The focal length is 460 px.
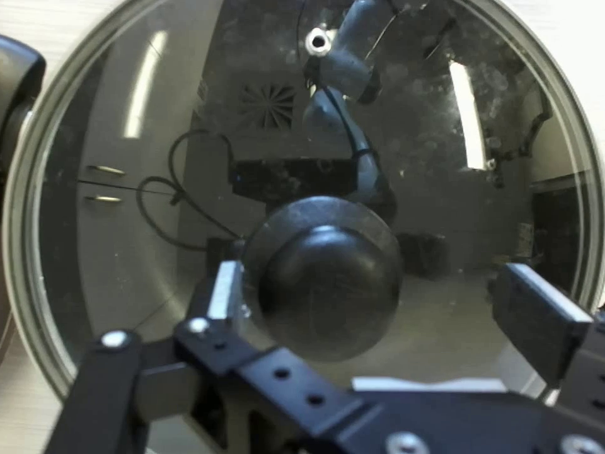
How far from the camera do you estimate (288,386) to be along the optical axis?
0.293 feet

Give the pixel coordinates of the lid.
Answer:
(442,144)

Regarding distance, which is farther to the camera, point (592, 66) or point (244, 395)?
point (592, 66)

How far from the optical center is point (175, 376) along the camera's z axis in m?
0.111

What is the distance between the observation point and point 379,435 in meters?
0.076

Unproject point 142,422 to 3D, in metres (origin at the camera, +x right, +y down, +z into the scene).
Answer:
(-0.038, 0.047, 0.109)

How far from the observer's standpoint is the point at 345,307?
14.6cm

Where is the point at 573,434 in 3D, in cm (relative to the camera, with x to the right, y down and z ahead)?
(4.4, 3.4, 7.8)

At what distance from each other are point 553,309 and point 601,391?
0.043m

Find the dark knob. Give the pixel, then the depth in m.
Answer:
(329,292), 0.145 m

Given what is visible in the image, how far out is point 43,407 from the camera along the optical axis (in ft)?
1.049

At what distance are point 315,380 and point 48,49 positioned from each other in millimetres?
293

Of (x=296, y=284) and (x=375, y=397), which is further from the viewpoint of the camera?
(x=296, y=284)

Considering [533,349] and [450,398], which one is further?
[533,349]

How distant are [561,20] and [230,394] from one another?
1.026 feet

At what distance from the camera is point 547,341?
133 millimetres

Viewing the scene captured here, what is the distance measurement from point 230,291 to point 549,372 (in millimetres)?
93

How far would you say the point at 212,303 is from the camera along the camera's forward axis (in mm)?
128

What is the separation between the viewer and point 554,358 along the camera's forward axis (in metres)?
0.131
